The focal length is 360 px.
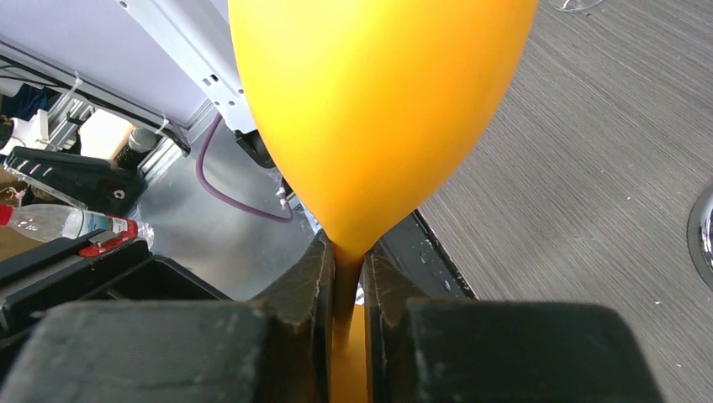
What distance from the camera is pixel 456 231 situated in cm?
41.5

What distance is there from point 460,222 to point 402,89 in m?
0.358

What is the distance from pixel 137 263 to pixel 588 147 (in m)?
0.403

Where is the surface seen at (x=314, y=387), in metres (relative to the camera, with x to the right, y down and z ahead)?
(-0.009, 0.037, 0.071)

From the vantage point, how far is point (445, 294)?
15.83 inches

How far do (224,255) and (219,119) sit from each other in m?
0.269

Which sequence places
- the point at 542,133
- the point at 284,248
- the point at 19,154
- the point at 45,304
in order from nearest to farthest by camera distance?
the point at 45,304 → the point at 542,133 → the point at 284,248 → the point at 19,154

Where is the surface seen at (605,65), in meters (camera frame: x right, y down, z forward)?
(0.261, -0.145, 0.380)

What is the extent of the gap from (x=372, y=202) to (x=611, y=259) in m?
0.336

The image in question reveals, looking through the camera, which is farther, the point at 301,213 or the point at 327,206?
the point at 301,213

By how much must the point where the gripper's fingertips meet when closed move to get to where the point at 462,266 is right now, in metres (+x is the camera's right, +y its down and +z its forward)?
(0.117, 0.054, 0.252)

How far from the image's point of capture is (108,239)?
5.49 inches

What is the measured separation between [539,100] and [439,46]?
0.390 meters

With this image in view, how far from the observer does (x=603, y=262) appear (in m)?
0.339

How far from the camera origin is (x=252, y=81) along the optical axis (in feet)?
0.291

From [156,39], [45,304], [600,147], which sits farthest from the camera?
[600,147]

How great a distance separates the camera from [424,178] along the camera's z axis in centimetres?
9.6

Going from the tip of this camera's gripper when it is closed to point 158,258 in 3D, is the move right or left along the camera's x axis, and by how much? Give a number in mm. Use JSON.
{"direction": "left", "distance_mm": 78}

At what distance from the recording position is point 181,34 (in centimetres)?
31.3

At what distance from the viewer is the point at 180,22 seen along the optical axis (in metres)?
0.306

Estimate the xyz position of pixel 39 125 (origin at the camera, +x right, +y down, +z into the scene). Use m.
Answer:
(-0.618, -0.150, 0.697)

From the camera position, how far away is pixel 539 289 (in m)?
0.360

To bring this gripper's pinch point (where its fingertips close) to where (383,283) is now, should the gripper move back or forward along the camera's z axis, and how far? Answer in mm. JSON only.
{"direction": "back", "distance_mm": 56}

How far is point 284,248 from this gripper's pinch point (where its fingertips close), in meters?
0.397

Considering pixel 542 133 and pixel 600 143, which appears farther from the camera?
pixel 542 133

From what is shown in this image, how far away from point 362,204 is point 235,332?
66 millimetres

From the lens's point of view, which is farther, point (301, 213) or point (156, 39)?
point (301, 213)
